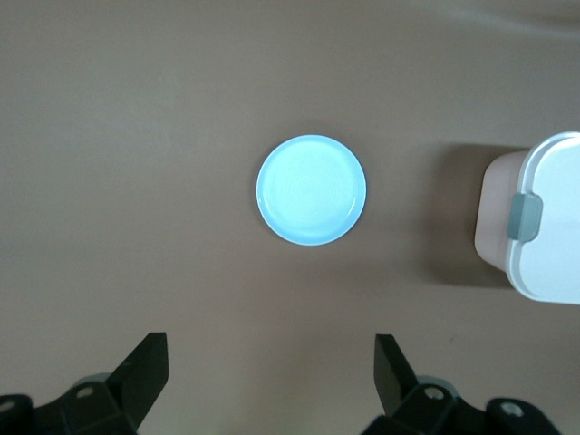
How far away from the viewer does the spot at pixel (391,127) sit? Answer: 60.4 cm
Between the spot at pixel (298,43) and the table located at (273,348), what's the distance? Answer: 53.8 cm
Could you work out the distance between the spot at pixel (508,372) and the spot at pixel (248,363)? Answer: 50.7 cm
How far is the spot at pixel (221,362) from where the picture was taken? Answer: 65.1 cm
Work out how far the table located at (273,348) is from the camera's viewpoint. Answer: 65.2 cm
Estimate the distance between the camera and the spot at pixel (508,372). Answer: 68.2 cm
Could you estimate how far the spot at pixel (298,43) is from the camera? Answer: 57.7 cm
